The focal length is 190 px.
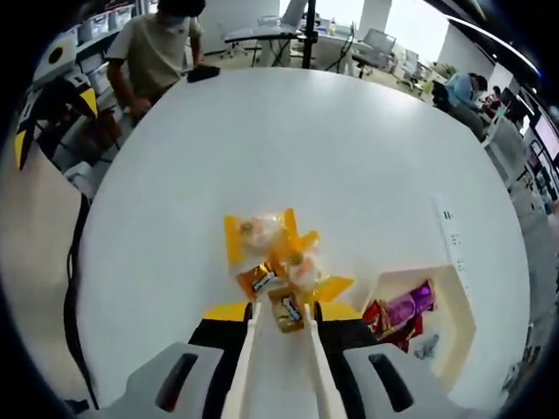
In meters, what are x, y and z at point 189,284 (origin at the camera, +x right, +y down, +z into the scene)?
(-0.090, 0.074, 0.160)

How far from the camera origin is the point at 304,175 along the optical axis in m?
0.231

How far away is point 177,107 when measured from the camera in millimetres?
327

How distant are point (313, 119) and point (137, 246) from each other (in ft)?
1.079

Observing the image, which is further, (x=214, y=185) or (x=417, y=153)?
(x=417, y=153)

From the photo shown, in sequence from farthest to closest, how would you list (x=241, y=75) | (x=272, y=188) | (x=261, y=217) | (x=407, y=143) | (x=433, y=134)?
(x=241, y=75)
(x=433, y=134)
(x=407, y=143)
(x=272, y=188)
(x=261, y=217)

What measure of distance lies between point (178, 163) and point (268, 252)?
18.8cm

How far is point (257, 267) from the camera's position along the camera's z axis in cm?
16.2

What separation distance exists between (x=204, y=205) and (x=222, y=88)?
328 millimetres

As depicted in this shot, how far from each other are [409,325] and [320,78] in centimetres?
54.8

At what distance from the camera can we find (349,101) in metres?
0.348

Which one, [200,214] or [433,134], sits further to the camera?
[433,134]

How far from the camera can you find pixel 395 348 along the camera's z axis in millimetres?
48

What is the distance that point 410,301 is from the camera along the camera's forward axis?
135 millimetres

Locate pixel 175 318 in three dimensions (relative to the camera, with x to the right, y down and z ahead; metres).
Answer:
(-0.104, 0.108, 0.141)

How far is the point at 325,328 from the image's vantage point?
75mm

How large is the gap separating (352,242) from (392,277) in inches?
2.36

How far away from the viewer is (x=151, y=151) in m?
0.255

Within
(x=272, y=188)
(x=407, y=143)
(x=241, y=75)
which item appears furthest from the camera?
(x=241, y=75)

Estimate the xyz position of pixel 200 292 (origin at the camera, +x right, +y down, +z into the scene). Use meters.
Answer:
(-0.077, 0.080, 0.158)

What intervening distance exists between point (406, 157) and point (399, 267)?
0.203 m

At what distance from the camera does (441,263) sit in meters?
0.172
